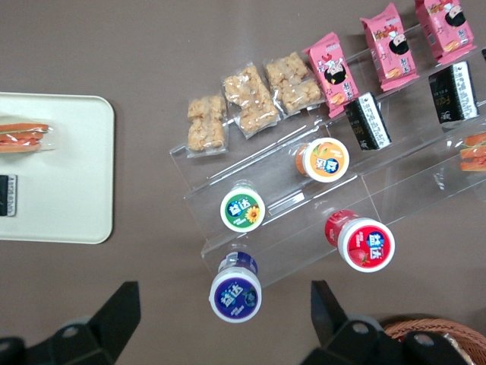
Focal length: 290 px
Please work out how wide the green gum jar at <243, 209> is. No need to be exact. 6 cm
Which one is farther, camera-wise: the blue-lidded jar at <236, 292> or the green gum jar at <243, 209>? The green gum jar
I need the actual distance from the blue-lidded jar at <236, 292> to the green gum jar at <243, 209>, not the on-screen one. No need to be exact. 10 cm
